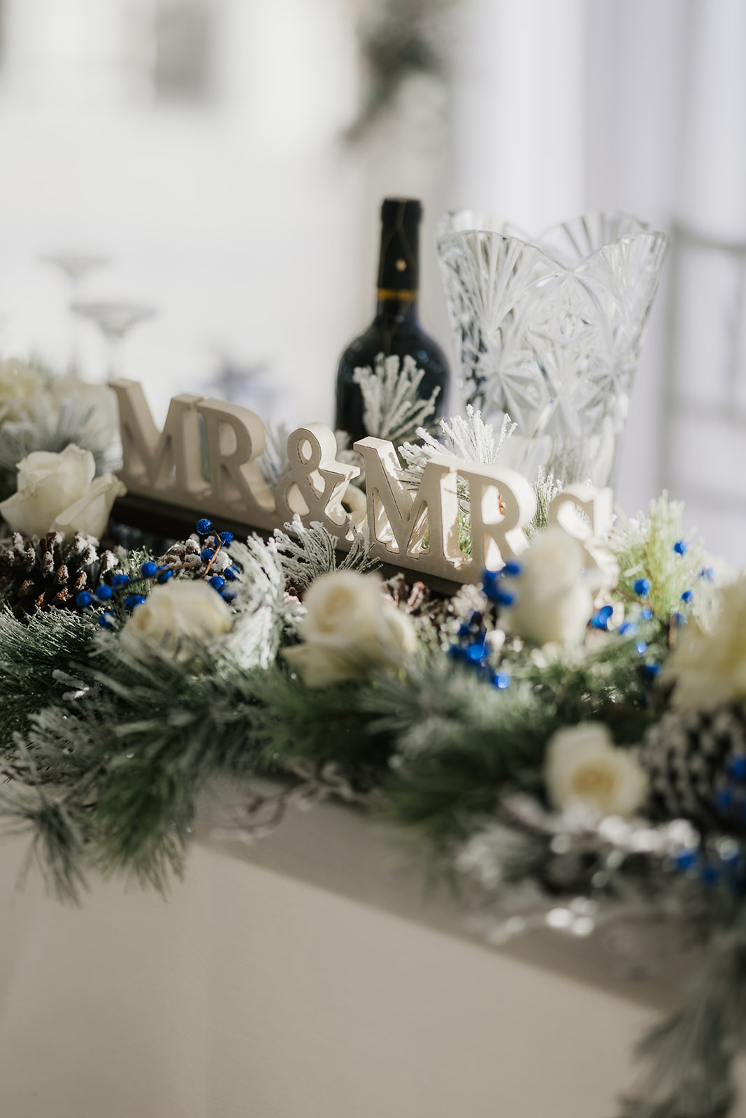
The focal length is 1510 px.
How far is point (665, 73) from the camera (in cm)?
208.4
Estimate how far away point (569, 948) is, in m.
0.771
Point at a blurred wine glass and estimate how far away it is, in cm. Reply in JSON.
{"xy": [75, 281], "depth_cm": 162.7}
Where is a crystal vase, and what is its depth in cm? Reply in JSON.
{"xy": [550, 331], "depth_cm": 102.6}
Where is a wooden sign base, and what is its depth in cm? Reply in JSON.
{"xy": [186, 527], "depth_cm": 105.7}
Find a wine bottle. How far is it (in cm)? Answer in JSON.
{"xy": [393, 321], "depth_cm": 111.8}
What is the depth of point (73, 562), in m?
0.992
